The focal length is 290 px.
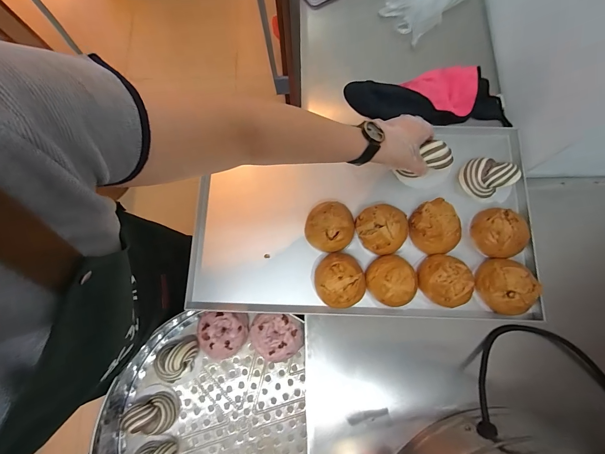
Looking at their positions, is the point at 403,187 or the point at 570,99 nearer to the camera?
the point at 403,187

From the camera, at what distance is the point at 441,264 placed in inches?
18.73

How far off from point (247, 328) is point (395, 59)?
683 millimetres

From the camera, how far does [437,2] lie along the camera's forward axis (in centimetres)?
62.9

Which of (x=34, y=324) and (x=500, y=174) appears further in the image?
(x=500, y=174)

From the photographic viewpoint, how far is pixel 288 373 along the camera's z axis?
0.638 meters

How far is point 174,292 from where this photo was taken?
0.579 meters

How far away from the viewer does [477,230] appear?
0.502 metres

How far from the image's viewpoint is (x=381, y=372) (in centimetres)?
81.3

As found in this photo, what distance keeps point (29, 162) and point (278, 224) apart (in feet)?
1.466

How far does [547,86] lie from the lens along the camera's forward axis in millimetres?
671

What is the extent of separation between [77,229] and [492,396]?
72.1 centimetres

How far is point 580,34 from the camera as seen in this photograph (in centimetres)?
60.2

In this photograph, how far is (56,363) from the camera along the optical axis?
0.869 feet

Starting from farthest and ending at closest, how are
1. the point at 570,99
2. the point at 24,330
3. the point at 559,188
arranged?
the point at 570,99, the point at 559,188, the point at 24,330

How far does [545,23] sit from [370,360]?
0.908 metres

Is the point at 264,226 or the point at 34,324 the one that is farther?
the point at 264,226

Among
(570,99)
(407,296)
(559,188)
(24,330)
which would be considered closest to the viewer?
(24,330)

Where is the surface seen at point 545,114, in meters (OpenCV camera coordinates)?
(0.575, -0.267, 0.690)

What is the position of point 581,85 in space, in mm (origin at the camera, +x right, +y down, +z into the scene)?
(613, -311, 639)

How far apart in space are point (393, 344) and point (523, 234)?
0.497 metres

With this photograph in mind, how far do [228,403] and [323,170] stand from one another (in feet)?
1.751

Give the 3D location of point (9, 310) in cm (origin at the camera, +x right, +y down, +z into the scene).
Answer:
(-18.7, 5.3, 18.5)
